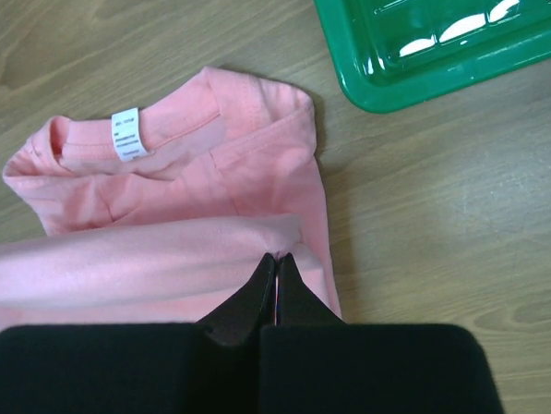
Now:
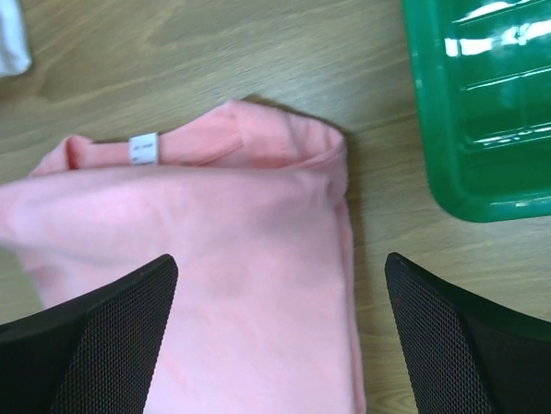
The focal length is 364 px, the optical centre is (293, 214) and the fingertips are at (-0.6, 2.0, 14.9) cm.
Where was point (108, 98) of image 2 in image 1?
[65, 77]
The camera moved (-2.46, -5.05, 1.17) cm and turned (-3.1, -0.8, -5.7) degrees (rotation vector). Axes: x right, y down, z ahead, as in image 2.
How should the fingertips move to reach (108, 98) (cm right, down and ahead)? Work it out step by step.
Same point in image 1: (65, 77)
Lens distortion: small
With the camera's turn undone = (65, 77) rotated by (3.1, 0.8, 5.7) degrees = (83, 33)
Parallax in y = 33 - 98 = -65 px
Pixels from centre = 33 - 214 = -181 px
Depth = (focal length * move down - pixels from centre * move ahead) / parallax = (364 * (-5.05) - (-181) * 1.17) / (-65) = (-1838.2 - (-211.77)) / (-65) = -1626.43 / (-65) = 25.0 cm
Right of the camera ≈ -12.8 cm
Down from the camera ≈ -8.1 cm
From the fingertips = (right, down, depth) - fingertips = (-12.8, -8.1, 25.0) - (-0.6, 2.0, 14.9) = (-12.2, -10.1, 10.1) cm
Between the fingers? no
